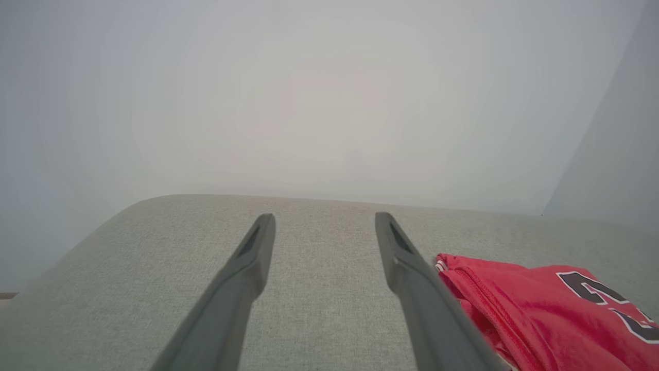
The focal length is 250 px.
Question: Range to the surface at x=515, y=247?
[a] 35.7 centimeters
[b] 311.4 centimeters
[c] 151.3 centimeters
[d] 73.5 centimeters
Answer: a

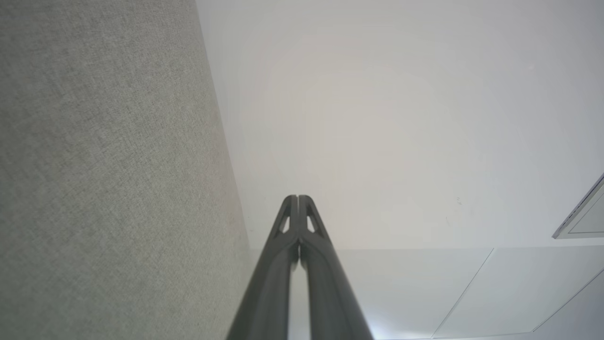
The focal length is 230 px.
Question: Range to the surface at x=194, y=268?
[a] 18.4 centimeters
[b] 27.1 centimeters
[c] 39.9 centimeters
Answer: b

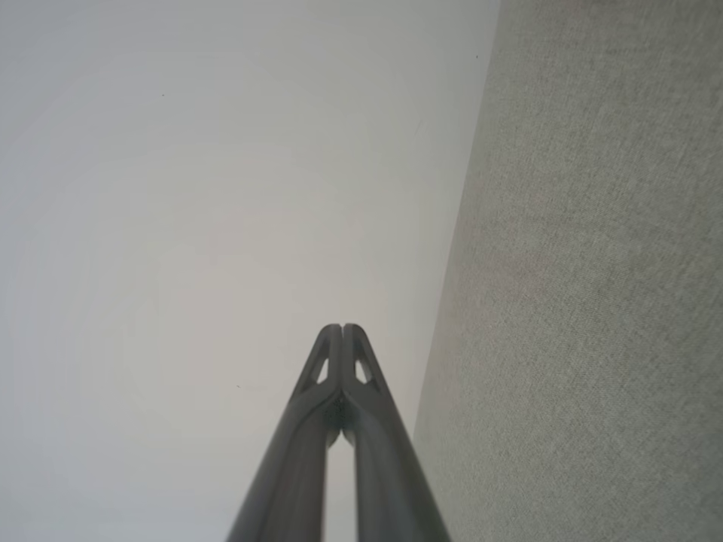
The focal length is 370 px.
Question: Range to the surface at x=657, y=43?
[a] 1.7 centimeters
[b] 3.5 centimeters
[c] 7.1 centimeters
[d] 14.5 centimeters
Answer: d

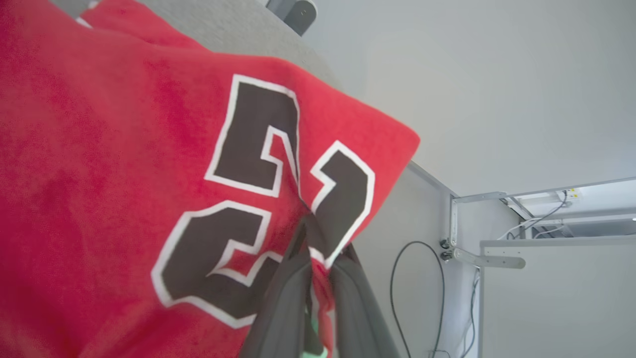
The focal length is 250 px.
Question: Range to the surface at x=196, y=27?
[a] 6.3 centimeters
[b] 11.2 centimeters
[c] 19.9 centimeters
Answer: c

